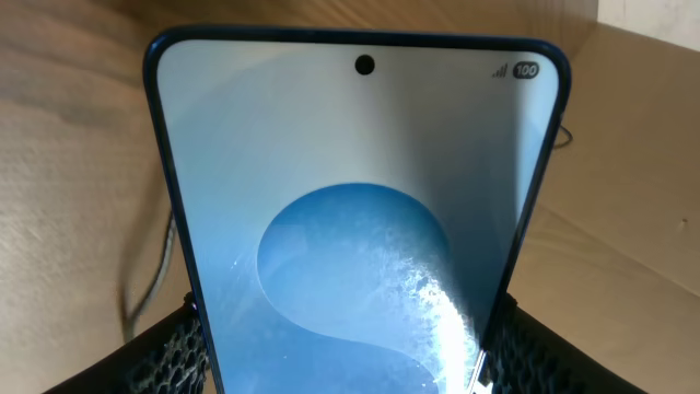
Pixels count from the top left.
tool-frame move to the phone at [356, 142] (meters; positive means right and down and forward) = (0.00, -0.05, 0.00)
